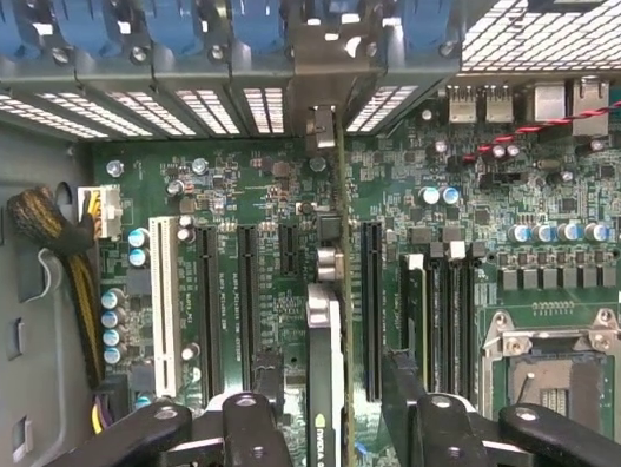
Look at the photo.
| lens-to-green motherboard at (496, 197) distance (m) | 0.236 |
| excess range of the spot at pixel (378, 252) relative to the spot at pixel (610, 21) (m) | 0.083 |
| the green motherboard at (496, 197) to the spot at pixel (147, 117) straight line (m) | 0.170 |
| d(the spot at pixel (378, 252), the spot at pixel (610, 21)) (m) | 0.129 |
